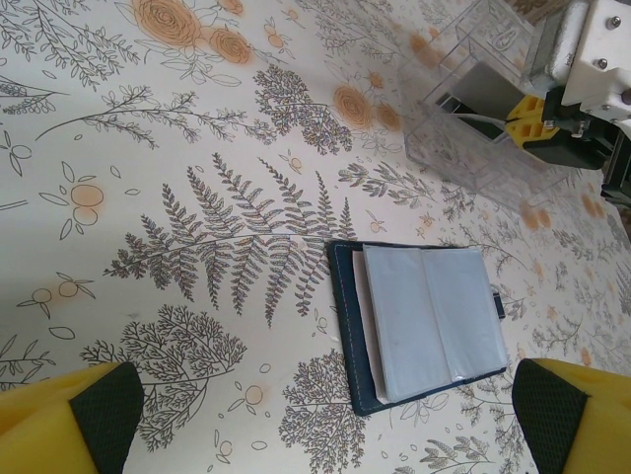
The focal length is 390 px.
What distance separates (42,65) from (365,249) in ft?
0.643

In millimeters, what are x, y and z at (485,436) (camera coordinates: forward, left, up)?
(274, -120, -143)

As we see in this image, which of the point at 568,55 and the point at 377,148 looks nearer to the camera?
the point at 568,55

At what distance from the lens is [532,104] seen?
275 mm

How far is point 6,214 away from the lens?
0.153m

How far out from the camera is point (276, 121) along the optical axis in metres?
0.257

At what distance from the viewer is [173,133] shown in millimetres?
209

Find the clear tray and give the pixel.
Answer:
(463, 118)

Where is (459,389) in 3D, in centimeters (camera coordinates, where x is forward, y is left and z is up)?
(27.4, -10.2, -10.9)

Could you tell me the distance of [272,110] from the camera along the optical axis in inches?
10.17

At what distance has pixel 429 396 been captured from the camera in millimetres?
254

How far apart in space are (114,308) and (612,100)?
0.247 metres

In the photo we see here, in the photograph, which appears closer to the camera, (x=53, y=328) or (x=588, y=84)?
(x=53, y=328)

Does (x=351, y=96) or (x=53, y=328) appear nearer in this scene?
(x=53, y=328)

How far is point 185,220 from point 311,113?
0.133 m

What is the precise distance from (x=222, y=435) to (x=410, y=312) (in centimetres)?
13.7

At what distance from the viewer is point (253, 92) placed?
25.4cm

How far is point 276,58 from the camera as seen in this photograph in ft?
0.913
